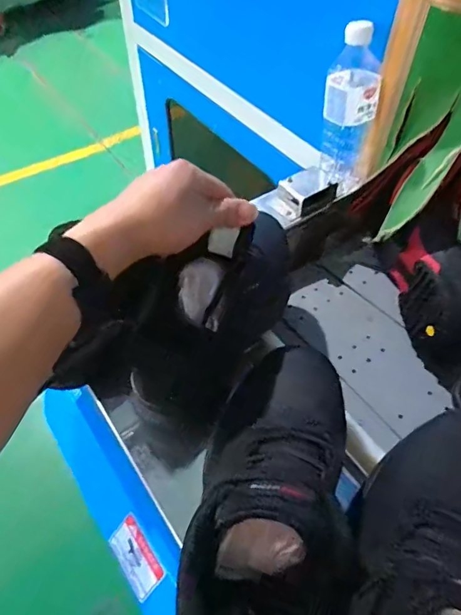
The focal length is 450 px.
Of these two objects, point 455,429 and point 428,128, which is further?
point 428,128

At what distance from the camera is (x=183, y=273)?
42.4 centimetres

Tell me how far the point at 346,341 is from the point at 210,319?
9.58 inches

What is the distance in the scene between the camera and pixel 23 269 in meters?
0.31

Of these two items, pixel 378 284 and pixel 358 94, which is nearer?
pixel 358 94

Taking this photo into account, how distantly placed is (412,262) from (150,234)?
14.96 inches

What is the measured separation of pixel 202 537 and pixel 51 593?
0.94 metres

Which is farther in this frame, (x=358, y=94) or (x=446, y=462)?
(x=358, y=94)

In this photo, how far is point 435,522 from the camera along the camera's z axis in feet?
0.96

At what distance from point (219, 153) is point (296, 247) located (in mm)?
730

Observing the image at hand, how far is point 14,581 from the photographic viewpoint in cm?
100.3

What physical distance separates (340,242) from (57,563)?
954mm

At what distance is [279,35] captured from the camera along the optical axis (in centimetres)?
113.0

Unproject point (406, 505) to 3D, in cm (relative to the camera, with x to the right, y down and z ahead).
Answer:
(12.1, 13.6, 31.0)

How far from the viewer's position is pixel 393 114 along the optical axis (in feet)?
1.98

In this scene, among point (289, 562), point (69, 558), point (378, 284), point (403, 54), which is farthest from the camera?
point (69, 558)

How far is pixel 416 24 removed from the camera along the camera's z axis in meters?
0.53

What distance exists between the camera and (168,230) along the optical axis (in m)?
0.38

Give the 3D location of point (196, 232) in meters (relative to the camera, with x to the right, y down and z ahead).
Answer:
(-0.030, -0.067, 0.398)

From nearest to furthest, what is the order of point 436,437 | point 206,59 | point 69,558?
point 436,437 < point 69,558 < point 206,59

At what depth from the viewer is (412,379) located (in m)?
0.56

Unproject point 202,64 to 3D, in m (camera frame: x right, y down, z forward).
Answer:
(-0.075, -0.638, 1.185)

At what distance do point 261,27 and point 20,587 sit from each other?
1.43m
